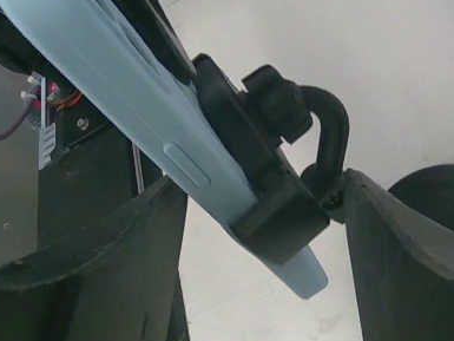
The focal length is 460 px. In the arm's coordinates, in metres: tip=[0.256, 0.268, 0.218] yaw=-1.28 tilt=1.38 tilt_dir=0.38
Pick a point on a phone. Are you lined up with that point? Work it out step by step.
Phone: pixel (103, 64)
Spot straight below the gripper: (264, 183)
Offset right in the picture ≈ 0.002 m
Offset up in the picture ≈ -0.001 m
Picture right, in the arm's axes = (cos(yaw), sin(yaw)) = (cos(-1.28), sin(-1.28)) = (0.287, -0.958)
Picture up, in the arm's axes = (-sin(yaw), cos(yaw)) = (0.958, 0.287)
Move = offset right × picture right + offset up × picture up = 0.002 × (0.287, -0.958) + (-0.001) × (0.958, 0.287) = (0.000, -0.002) m
New position = tip + move = (0.256, 0.268) + (0.000, -0.002) = (0.256, 0.266) m
Distance to move = √(0.000² + (-0.002)²) = 0.002 m
Lined up (within 0.02 m)? 0.002 < 0.02, so yes
